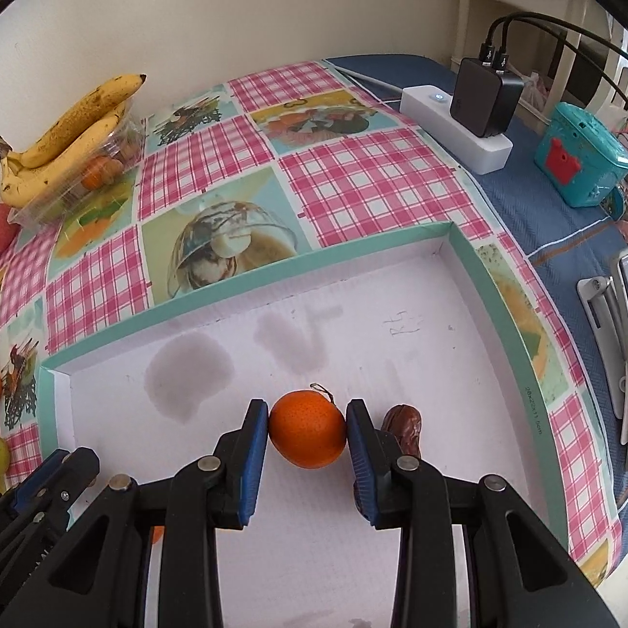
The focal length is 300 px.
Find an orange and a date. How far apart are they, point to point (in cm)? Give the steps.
Orange: pixel (307, 429), depth ≈ 11.0 cm
Date: pixel (403, 425), depth ≈ 12.2 cm
Offset in the image plane ≈ 4.3 cm
Depth offset = 12.2 - 11.0 = 1.2 cm
Distance = √(offset in the image plane² + depth offset²) = √(4.3² + 1.2²) = 4.5 cm
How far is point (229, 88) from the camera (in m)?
0.282
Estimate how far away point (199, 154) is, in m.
0.229
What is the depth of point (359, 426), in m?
0.094
